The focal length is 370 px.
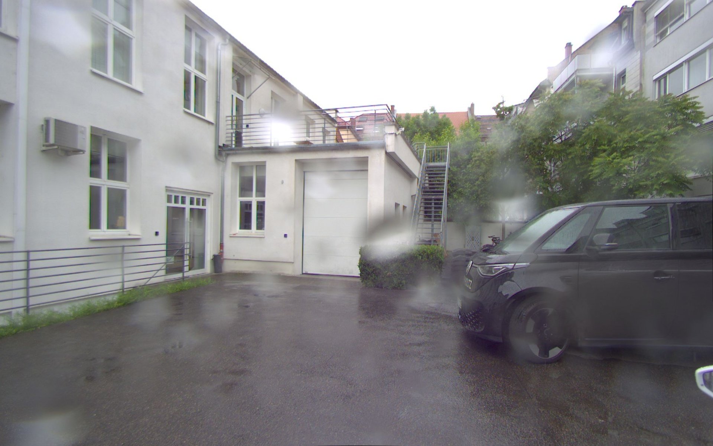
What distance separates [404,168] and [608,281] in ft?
36.5

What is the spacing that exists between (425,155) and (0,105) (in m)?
18.4

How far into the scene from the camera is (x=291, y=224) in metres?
11.8

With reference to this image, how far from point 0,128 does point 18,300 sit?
3.07 metres

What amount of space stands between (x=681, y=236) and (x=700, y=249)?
241 millimetres

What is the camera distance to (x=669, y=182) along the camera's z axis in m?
13.7

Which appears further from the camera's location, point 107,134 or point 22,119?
point 107,134

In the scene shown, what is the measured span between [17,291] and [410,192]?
13.4 meters

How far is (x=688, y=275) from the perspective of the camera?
3.94 m

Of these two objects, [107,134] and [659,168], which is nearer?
[107,134]

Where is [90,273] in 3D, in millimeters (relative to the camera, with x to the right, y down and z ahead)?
(-6071, 1036, 8271)

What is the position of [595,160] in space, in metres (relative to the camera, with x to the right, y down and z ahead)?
(8.36, -2.23, 12.94)

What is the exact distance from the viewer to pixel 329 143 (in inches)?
446

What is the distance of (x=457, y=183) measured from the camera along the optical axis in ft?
68.9

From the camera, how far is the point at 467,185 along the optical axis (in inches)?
818

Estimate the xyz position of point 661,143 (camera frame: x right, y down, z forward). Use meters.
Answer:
(10.83, -2.83, 13.09)

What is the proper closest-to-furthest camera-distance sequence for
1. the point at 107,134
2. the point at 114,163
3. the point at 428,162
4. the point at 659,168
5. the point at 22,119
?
the point at 22,119 → the point at 107,134 → the point at 114,163 → the point at 659,168 → the point at 428,162

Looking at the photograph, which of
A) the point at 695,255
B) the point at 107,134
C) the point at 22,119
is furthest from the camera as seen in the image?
the point at 107,134

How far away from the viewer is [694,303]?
392cm

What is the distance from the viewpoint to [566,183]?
15.9 metres

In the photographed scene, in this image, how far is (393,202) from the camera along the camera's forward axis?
13802 mm

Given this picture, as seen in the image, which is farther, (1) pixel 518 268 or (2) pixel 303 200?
(2) pixel 303 200

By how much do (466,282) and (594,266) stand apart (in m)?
1.50
